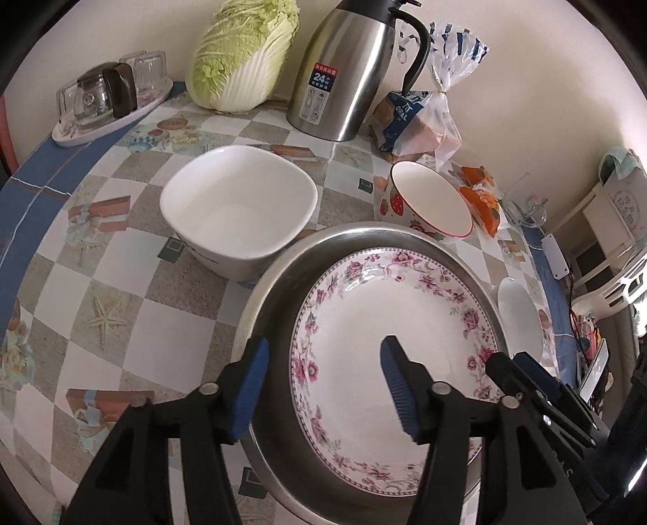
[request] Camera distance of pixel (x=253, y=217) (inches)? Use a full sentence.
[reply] The range from the camera to pixel (x=253, y=217) is 9.1in.
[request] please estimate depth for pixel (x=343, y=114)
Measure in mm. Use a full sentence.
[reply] Looking through the camera, pixel (x=343, y=114) is about 312mm away.
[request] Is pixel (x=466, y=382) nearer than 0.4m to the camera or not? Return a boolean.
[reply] true
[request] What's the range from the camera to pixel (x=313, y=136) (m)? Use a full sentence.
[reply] Seen from the camera, pixel (x=313, y=136) lies at a depth of 0.342m.
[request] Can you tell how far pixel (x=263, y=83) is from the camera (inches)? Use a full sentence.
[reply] Pixel (x=263, y=83) has a depth from the camera of 10.6in.
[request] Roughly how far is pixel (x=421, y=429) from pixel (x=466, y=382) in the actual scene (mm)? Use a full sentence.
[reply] The distance of pixel (x=421, y=429) from pixel (x=466, y=382) is about 155mm.
